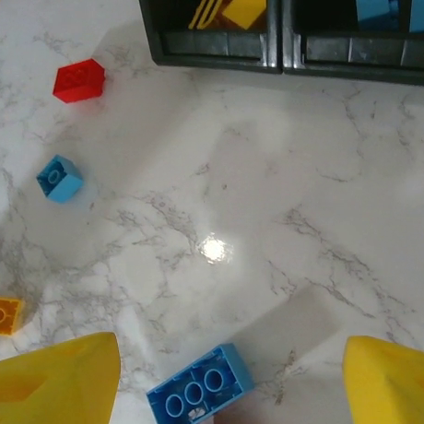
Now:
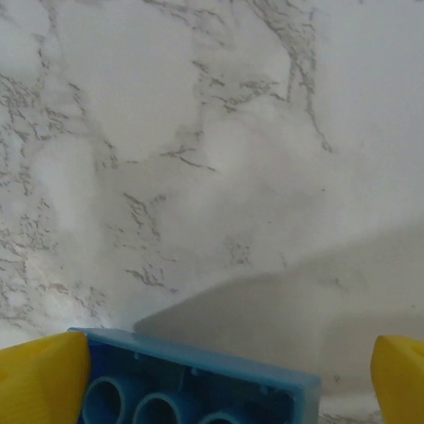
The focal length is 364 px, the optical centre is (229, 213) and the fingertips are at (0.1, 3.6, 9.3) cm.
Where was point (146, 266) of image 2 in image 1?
[165, 346]
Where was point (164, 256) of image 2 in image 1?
[169, 339]
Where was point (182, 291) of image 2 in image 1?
[180, 350]
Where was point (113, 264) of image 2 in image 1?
[153, 350]
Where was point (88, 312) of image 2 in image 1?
[150, 375]
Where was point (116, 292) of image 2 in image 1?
[158, 361]
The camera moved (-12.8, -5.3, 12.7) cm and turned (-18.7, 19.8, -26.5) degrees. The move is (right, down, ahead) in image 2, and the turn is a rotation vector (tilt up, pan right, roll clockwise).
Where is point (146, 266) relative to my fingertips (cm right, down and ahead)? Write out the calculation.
Match in image 1: (165, 346)
Lens distortion: small
Corrected for the turn = (165, 346) rotated by (18.7, -19.8, 26.5) degrees = (-1, 158)
Disparity in x = -1 − 146 = -147 px
Pixels from centre = -1 − 229 = -230 px
Depth = (focal length × move right − pixels from centre × move ahead) ÷ disparity = (364 × (-12.8) − (-230) × 12.7) ÷ (-147) = (-4659.2 − (-2921)) ÷ (-147) = -1738.2 ÷ (-147) = 11.8 cm
Right of the camera = (x − centre x) × depth ÷ focal length = (146 − 229) × 11.8 ÷ 364 = -2.7 cm
Down from the camera = (y − centre y) × depth ÷ focal length = (266 − 213) × 11.8 ÷ 364 = 1.7 cm
From the fingertips = (right, down, depth) − fingertips = (-2.7, 1.7, 11.8) − (0.1, 3.6, 9.3) = (-2.8, -1.9, 2.5) cm
Between the fingers? no
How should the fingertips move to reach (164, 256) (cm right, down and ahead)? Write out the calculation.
Match in image 1: (169, 339)
Lens distortion: small
Corrected for the turn = (169, 339) rotated by (18.7, -19.8, 26.5) degrees = (6, 153)
Disparity in x = 6 − 164 = -158 px
Pixels from centre = 6 − 229 = -223 px
Depth = (focal length × move right − pixels from centre × move ahead) ÷ disparity = (364 × (-12.8) − (-223) × 12.7) ÷ (-158) = (-4659.2 − (-2832.1)) ÷ (-158) = -1827.1 ÷ (-158) = 11.6 cm
Right of the camera = (x − centre x) × depth ÷ focal length = (164 − 229) × 11.6 ÷ 364 = -2.1 cm
Down from the camera = (y − centre y) × depth ÷ focal length = (256 − 213) × 11.6 ÷ 364 = 1.4 cm
From the fingertips = (right, down, depth) − fingertips = (-2.1, 1.4, 11.6) − (0.1, 3.6, 9.3) = (-2.2, -2.2, 2.3) cm
Between the fingers? no
